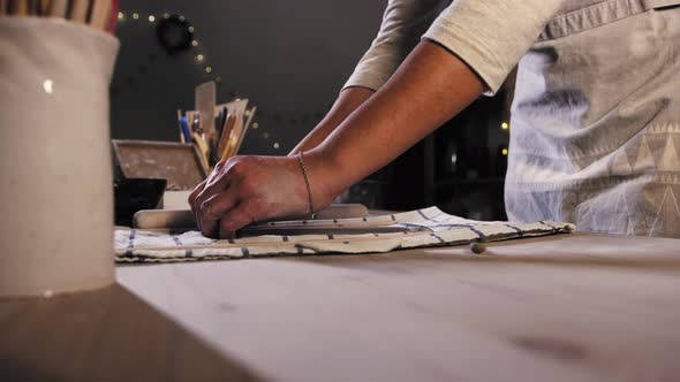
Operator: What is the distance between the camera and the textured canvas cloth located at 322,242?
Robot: The camera is 81.9 cm from the textured canvas cloth located at 322,242.
